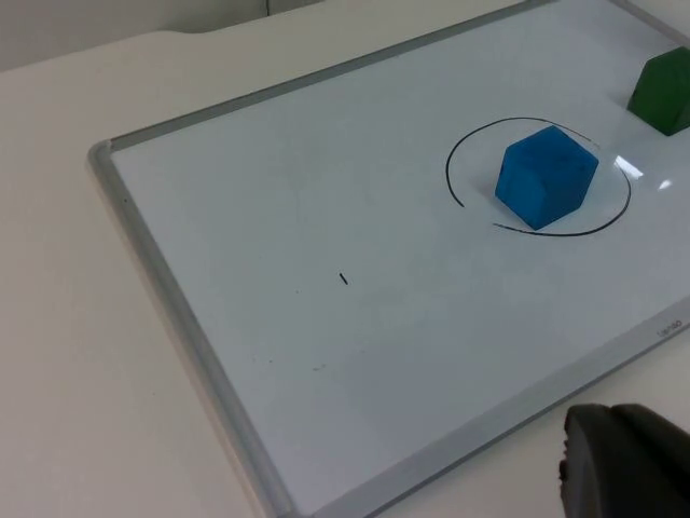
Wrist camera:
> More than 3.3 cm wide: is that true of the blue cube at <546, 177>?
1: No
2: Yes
2
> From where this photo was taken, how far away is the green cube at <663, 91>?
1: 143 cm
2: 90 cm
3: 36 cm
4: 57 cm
4
